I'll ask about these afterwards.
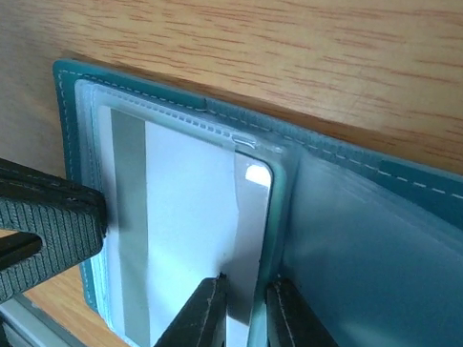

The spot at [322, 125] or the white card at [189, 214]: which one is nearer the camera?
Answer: The spot at [322, 125]
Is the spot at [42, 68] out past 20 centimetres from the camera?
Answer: No
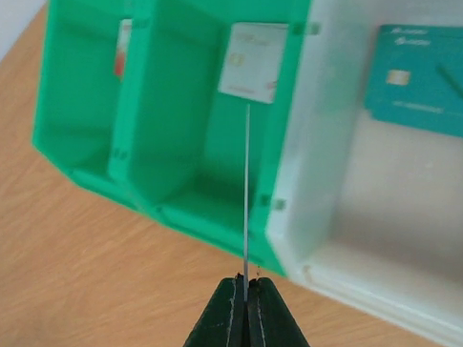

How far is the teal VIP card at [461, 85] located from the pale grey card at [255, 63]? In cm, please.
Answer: 13.8 centimetres
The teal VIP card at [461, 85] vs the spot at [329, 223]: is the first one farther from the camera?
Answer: No
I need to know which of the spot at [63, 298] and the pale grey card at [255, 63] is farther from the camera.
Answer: The spot at [63, 298]
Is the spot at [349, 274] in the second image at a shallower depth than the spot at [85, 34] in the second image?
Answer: Yes
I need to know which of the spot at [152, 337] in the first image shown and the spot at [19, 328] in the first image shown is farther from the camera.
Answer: The spot at [19, 328] in the first image shown
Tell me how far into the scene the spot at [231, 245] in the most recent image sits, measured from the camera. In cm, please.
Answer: 25.7 centimetres
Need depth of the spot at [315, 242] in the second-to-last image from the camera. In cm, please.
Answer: 8.3 centimetres
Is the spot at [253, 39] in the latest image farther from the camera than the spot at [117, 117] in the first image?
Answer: Yes
